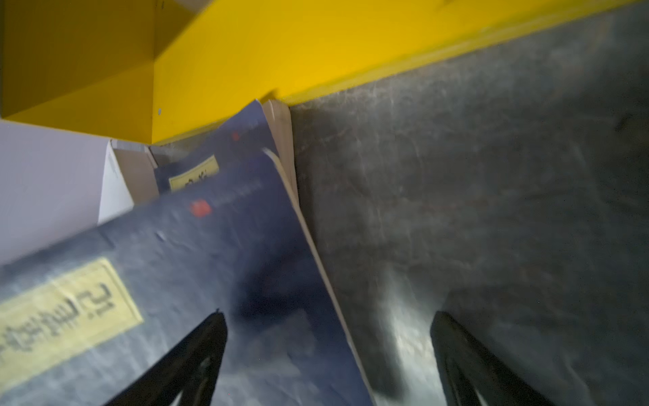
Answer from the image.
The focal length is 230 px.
Query: Suppose the dark blue book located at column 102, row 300 gets nudged to the left in the picture; would it end up more centred?
Result: no
Query: To centre the dark blue book in the next shot, should the wrist yaw right or left?
Result: left
